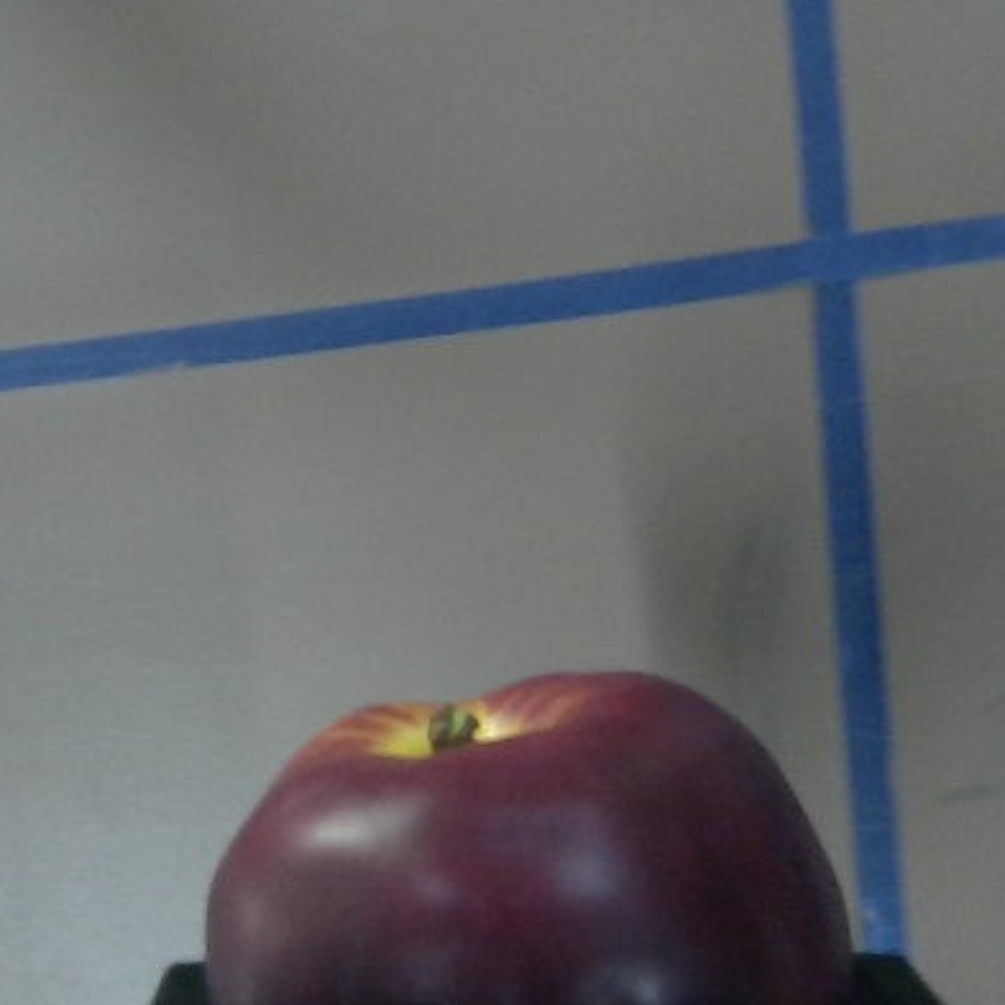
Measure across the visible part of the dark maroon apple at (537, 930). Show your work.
True size ≈ 8.0 cm
Opposite edges: (208, 930), (847, 930)
Apparent size = 847 − 208 = 639 px
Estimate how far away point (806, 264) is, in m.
0.263
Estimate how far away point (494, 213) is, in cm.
27.3
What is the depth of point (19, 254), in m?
0.289
